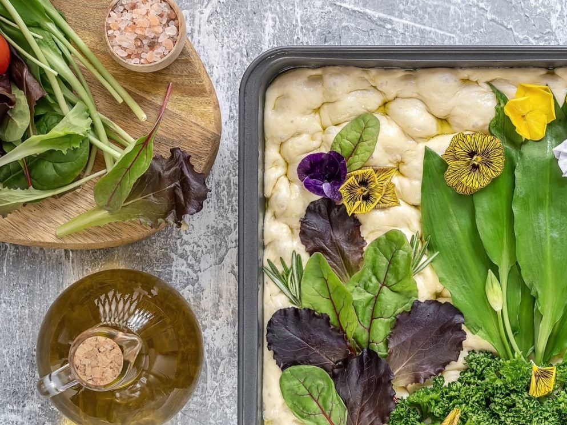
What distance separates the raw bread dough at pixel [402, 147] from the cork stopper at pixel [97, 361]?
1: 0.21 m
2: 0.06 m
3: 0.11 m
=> 1
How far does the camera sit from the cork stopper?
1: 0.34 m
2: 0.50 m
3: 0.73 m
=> 2
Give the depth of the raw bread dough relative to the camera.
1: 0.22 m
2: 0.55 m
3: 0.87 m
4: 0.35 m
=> 2
